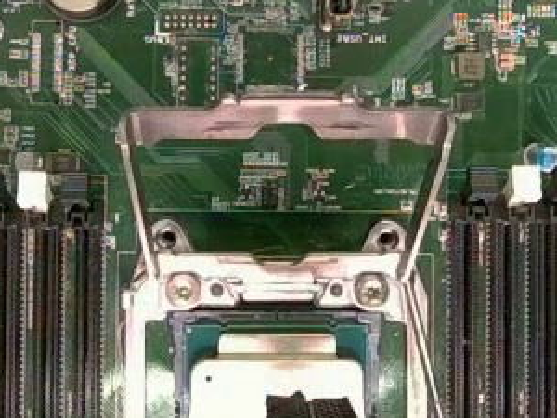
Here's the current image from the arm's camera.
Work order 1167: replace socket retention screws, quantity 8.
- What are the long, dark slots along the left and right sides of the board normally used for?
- Holding memory modules.
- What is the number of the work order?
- The work order number is 1167.
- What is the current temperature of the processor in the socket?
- The temperature of the processor cannot be determined from the photo.
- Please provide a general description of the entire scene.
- The photo shows a green circuit board viewed from above, with a processor seated in a socket at the lower centre and a metal retention frame raised above it. Long, dark slots with white latches stand on both sides. Small electronic components and printed traces cover the upper part of the board.
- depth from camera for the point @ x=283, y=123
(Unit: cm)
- Around 18.6 cm
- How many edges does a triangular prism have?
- A triangular prism has nine edges.
